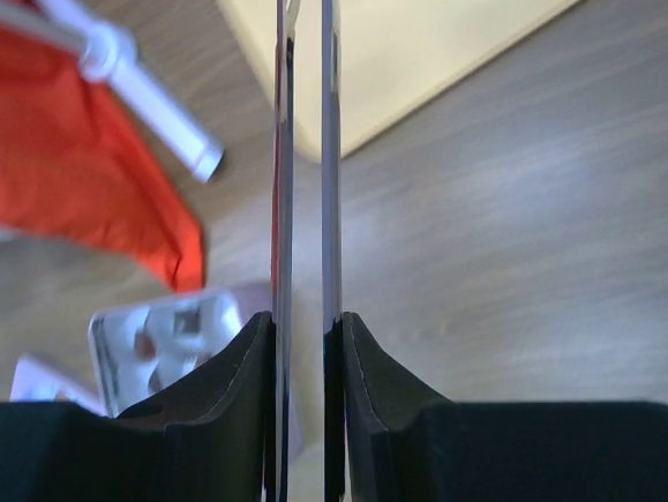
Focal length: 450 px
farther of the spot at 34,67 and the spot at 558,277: the spot at 34,67
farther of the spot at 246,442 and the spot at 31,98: the spot at 31,98
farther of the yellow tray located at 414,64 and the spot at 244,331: the yellow tray located at 414,64
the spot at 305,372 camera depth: 43 cm
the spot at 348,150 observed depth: 40 cm
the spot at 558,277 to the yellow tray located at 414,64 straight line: 21 cm
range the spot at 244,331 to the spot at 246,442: 4 cm
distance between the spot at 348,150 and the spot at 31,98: 29 cm
